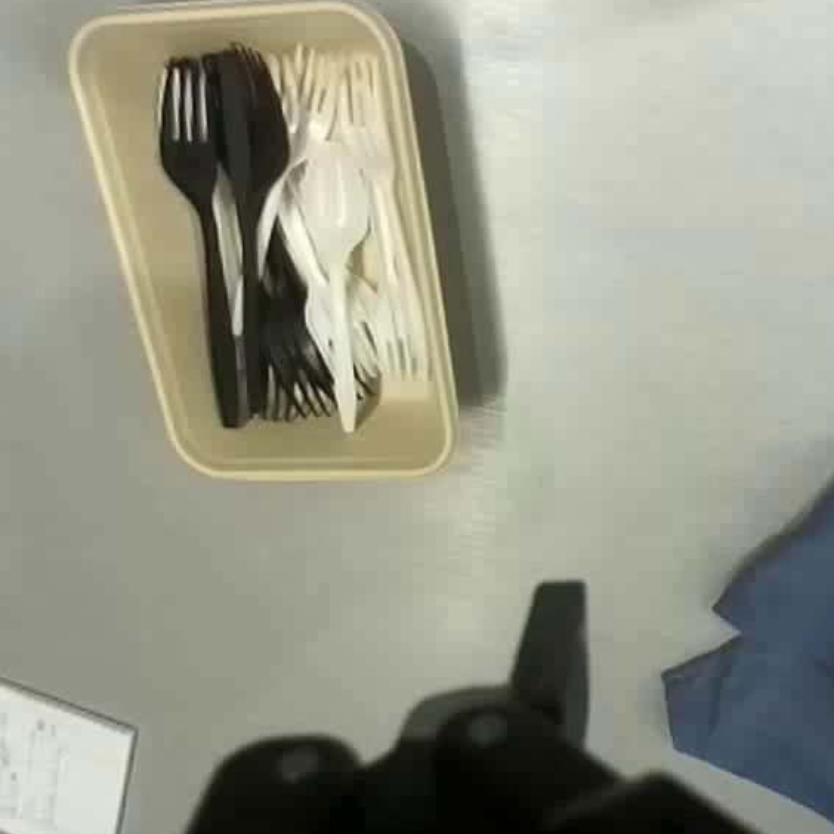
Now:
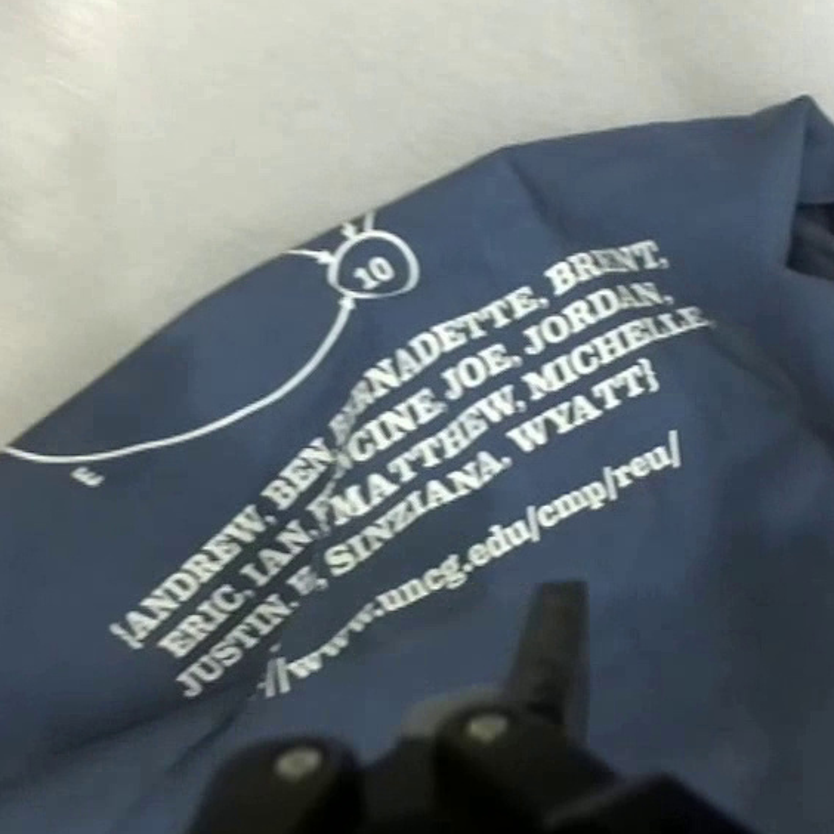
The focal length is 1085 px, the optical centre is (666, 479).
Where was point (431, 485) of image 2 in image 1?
out of view
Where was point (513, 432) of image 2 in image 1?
out of view
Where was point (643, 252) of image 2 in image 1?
out of view
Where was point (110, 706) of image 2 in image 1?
out of view
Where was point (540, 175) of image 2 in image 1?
out of view
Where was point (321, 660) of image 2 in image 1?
out of view
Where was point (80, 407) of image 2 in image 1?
out of view
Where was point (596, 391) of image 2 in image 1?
out of view
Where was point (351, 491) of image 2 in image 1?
out of view
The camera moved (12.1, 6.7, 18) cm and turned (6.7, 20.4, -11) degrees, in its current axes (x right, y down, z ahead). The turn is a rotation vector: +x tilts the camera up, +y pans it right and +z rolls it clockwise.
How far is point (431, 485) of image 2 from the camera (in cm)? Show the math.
In image 1: out of view, so can't triangulate
Depth ≈ 38.4 cm
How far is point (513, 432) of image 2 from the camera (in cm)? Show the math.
In image 1: out of view, so can't triangulate
Depth ≈ 39.6 cm
